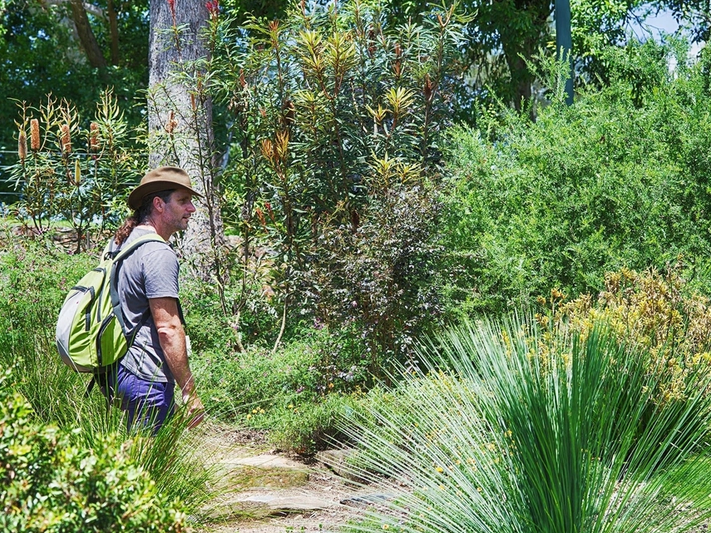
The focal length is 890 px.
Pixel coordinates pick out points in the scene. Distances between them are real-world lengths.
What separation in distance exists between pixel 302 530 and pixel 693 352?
2486 millimetres

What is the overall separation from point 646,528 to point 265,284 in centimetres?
569

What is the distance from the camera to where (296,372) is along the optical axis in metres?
7.08

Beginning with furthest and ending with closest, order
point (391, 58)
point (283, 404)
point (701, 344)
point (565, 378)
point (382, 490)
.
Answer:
1. point (391, 58)
2. point (283, 404)
3. point (701, 344)
4. point (382, 490)
5. point (565, 378)

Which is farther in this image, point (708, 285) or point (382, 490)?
point (708, 285)

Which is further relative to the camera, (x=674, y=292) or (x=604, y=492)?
(x=674, y=292)

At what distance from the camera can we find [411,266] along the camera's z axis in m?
6.96

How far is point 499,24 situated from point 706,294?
9663 mm

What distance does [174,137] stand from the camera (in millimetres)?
8558

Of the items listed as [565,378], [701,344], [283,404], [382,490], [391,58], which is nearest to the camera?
[565,378]

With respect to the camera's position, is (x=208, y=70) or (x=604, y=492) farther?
(x=208, y=70)

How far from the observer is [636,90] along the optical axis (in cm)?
931

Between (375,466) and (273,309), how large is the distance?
192 inches

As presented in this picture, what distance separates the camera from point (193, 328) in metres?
8.00

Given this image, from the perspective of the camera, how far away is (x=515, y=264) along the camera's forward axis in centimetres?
710

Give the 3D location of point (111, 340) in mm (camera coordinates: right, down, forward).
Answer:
(-1055, 319, 3813)

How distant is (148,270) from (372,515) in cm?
138

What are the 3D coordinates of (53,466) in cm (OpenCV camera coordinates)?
(-83, 55, 243)

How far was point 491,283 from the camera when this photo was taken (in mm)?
7176

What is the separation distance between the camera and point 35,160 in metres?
8.42

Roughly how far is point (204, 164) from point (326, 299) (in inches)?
86.5

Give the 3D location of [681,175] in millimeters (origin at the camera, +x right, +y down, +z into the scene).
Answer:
(2596, -728, 7151)

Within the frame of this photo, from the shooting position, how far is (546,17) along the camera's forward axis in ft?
54.9
